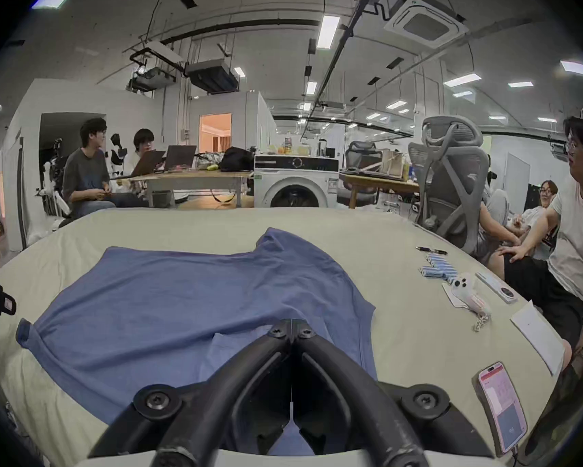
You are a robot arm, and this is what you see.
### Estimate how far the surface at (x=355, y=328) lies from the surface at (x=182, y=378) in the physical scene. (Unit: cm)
about 25.4 centimetres

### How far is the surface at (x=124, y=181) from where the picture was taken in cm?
about 95.4 centimetres

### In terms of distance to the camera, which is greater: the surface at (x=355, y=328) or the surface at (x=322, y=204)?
the surface at (x=322, y=204)

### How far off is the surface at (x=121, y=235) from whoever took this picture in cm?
about 55.0 centimetres

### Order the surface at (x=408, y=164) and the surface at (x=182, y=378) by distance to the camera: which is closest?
the surface at (x=182, y=378)

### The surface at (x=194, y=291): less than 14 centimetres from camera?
no

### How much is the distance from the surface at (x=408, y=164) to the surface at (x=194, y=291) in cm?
about 156.2 centimetres

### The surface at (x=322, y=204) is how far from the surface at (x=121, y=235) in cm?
about 120.6 centimetres

